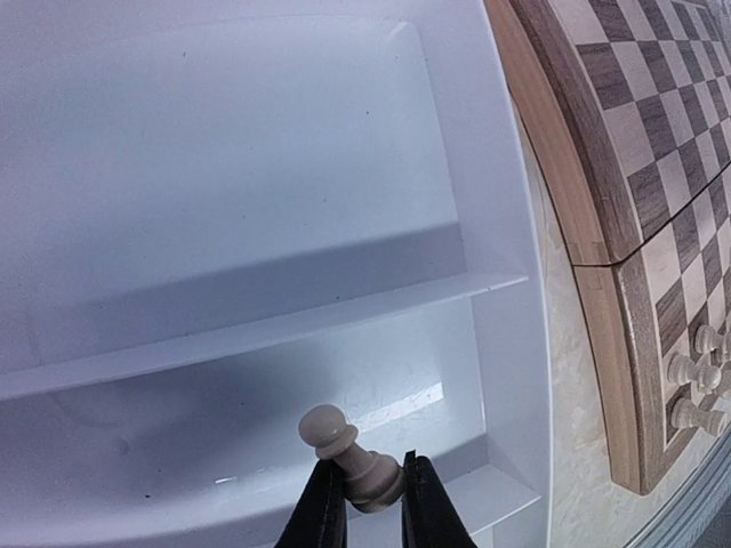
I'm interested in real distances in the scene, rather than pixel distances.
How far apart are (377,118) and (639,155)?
0.386 feet

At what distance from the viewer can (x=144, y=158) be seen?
105 millimetres

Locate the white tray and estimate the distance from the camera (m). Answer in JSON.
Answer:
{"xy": [503, 228], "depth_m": 0.127}

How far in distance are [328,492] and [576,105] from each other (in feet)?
0.496

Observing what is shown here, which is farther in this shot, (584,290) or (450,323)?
(584,290)

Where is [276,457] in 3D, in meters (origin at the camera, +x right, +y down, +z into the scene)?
(-0.029, 0.059, 0.120)

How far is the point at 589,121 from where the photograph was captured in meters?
0.133

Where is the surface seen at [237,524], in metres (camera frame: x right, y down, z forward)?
(-0.045, 0.086, 0.115)

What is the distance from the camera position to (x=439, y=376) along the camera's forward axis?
0.139 meters

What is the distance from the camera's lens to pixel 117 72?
3.92 inches

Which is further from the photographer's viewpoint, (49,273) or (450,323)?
(450,323)

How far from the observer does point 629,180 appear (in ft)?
0.466

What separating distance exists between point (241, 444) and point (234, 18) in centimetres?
13.9

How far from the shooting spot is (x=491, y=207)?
12.9 centimetres

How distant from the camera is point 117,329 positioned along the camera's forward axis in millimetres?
103

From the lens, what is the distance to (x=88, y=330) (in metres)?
0.100

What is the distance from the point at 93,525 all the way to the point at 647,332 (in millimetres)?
233

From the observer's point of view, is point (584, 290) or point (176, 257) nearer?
point (176, 257)
